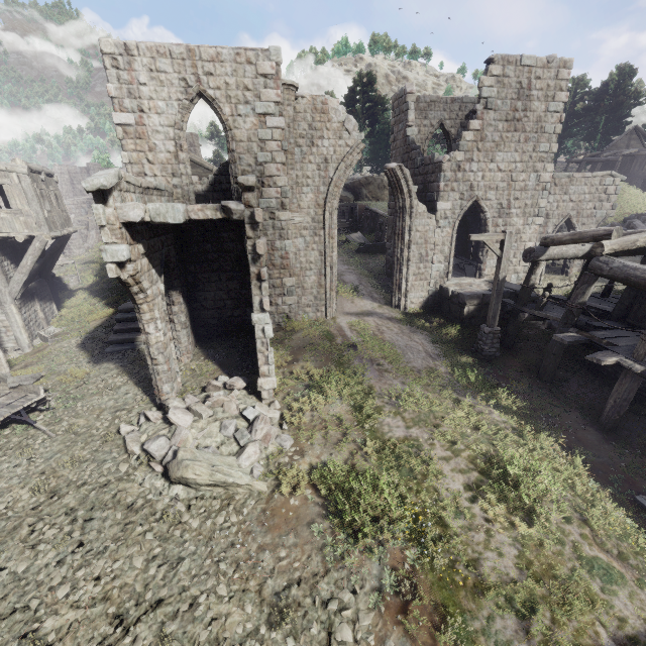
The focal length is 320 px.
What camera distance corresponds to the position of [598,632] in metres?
5.18

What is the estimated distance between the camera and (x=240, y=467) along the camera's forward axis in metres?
7.87

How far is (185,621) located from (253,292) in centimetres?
739

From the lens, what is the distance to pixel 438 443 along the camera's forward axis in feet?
28.6

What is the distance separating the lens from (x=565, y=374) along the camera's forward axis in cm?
1169

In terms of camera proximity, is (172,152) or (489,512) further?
(172,152)

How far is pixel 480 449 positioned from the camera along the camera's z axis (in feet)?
28.0

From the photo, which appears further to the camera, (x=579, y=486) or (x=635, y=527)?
(x=579, y=486)

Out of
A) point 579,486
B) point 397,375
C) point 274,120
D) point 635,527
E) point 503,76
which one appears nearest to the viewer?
point 635,527

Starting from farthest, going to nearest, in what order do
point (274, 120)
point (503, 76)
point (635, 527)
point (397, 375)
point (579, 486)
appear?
point (503, 76) > point (274, 120) > point (397, 375) > point (579, 486) > point (635, 527)

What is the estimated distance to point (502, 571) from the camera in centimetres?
589

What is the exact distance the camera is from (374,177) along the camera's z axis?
4353cm

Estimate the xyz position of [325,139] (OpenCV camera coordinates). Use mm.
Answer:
(104, -7586, 13375)

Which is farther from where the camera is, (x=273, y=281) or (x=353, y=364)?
(x=273, y=281)

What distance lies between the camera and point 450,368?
11.8 m

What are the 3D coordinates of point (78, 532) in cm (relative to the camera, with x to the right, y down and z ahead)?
(-519, 444, 685)

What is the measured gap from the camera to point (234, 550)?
6.41 metres

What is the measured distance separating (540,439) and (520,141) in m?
13.7

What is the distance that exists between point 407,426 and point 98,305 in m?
20.6

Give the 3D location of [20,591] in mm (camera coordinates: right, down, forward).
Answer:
(-5539, 4929, 5918)

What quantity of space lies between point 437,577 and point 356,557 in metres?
1.49

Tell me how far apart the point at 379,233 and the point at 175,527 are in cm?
2710

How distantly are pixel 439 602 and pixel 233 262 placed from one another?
1257cm
